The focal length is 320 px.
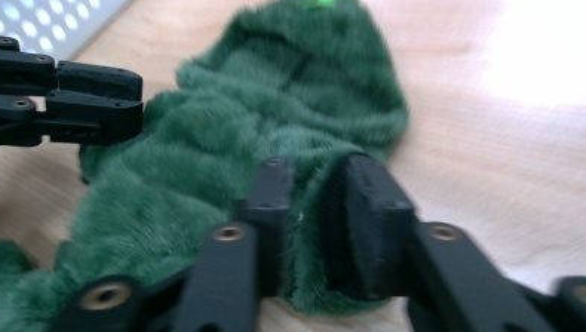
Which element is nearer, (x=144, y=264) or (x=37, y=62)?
(x=144, y=264)

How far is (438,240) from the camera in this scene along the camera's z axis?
0.07m

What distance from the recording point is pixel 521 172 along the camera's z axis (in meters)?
0.13

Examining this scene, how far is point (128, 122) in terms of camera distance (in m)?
0.16

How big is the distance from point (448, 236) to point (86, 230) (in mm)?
133

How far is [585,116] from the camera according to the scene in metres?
0.13

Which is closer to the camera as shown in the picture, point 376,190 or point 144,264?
point 376,190

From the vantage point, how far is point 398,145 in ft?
0.47

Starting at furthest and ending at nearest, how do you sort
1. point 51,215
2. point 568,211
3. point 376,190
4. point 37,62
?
point 51,215, point 37,62, point 568,211, point 376,190

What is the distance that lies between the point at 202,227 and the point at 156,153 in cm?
5.0

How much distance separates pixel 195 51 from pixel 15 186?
0.16 metres

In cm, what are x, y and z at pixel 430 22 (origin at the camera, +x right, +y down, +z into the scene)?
(7.9, -8.2, 18.4)

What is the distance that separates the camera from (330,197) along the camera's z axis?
0.339ft

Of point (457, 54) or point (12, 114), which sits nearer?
point (12, 114)

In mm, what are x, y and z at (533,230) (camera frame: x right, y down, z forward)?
(87, 23, 116)

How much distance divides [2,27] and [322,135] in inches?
10.89

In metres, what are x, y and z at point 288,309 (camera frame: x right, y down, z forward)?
(-0.001, 0.050, 0.111)

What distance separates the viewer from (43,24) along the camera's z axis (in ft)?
0.88

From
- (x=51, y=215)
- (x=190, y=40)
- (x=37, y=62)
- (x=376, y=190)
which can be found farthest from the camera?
(x=190, y=40)

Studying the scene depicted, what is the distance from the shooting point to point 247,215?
0.253 ft

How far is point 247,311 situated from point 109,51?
0.987 ft

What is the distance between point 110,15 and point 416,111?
12.14 inches

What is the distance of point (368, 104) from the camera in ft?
0.52
